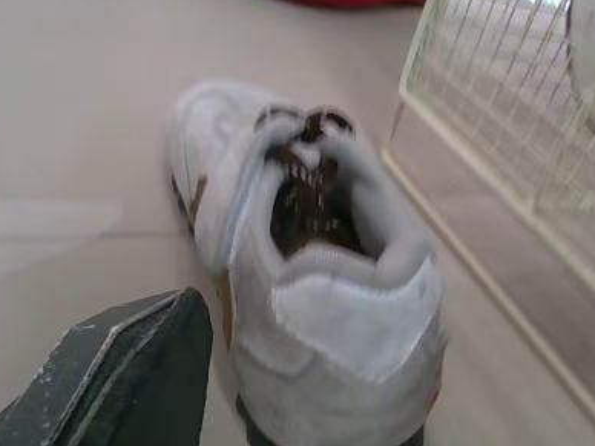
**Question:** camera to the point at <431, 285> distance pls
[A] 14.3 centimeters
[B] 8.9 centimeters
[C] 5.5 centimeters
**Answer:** A

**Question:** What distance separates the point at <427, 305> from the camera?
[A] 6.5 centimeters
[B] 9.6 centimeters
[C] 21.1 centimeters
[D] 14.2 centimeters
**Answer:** D

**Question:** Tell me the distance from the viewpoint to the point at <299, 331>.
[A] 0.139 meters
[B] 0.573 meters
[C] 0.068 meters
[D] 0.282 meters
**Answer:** A

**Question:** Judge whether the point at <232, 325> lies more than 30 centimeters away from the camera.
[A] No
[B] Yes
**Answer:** A

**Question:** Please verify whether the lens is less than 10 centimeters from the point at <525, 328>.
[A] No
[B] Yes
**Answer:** A

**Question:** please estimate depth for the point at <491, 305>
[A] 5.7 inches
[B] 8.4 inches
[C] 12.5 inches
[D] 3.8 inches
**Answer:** B

